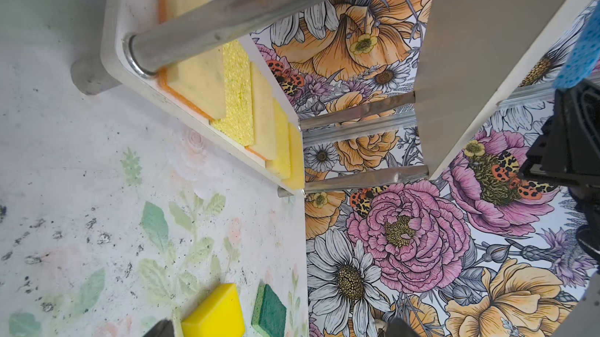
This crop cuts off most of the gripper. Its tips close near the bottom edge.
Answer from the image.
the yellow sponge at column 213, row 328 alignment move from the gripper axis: Left by 8 cm, then down by 18 cm
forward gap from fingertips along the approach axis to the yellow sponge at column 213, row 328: 13 cm
